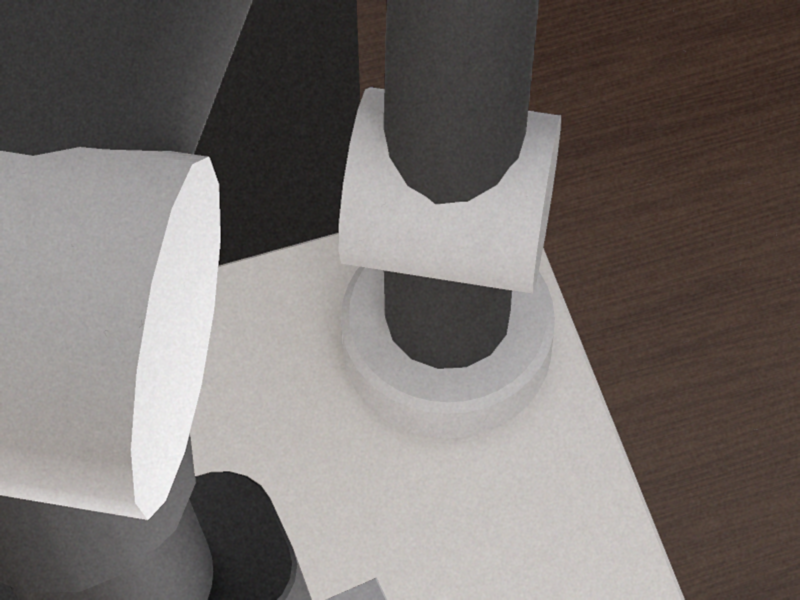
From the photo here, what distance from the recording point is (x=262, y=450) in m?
1.133

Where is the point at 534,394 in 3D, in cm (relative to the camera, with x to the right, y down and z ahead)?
(6.5, 4.6, 113.9)

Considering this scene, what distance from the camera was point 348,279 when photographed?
1.179m

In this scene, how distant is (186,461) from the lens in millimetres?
550

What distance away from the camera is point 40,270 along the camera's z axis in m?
0.469

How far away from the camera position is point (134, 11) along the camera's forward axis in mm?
502

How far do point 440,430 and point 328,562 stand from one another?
8.3 centimetres

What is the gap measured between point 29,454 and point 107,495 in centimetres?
1.9

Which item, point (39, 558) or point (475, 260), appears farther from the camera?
point (475, 260)

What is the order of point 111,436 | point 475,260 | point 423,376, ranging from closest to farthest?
point 111,436 → point 475,260 → point 423,376

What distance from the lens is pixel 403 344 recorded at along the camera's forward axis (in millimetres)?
1113

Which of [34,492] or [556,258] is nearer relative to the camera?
[34,492]

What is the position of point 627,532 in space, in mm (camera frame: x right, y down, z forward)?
(108, 110, 1111)

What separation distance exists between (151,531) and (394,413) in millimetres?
583

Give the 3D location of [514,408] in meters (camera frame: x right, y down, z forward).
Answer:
(0.055, 0.052, 1.128)

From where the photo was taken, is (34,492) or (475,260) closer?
(34,492)

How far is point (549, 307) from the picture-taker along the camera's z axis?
1.133 meters

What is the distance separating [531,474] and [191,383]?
61.1 cm

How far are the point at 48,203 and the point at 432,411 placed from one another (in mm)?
642

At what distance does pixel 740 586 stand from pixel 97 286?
162.2 centimetres

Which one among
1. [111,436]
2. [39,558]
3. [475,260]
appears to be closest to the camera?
[111,436]

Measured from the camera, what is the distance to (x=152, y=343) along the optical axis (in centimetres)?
47.7

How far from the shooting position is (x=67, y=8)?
0.499m
